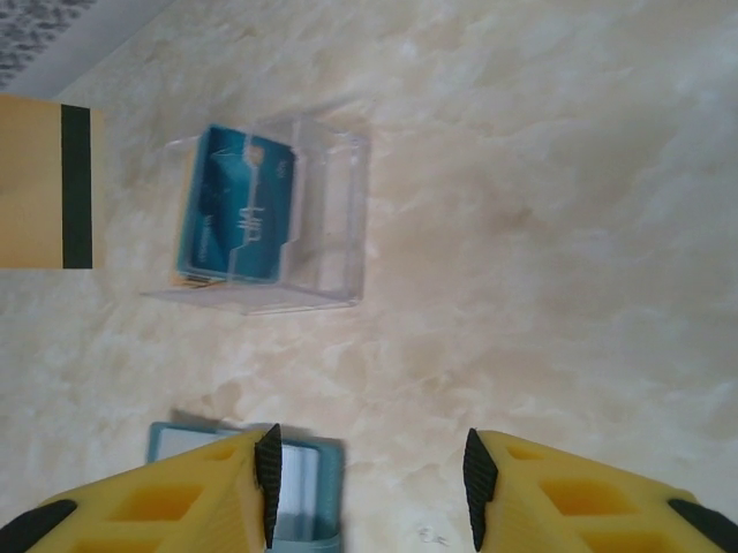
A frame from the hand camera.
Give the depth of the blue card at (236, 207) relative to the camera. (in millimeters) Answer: around 259 millimeters
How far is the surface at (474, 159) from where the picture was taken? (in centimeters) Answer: around 23.9 centimeters
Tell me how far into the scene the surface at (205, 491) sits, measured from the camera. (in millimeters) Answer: around 66 millimeters
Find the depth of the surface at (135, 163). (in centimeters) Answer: around 45.0 centimeters
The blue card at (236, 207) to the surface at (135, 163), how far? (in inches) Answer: around 10.2 inches
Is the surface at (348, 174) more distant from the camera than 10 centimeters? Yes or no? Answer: yes
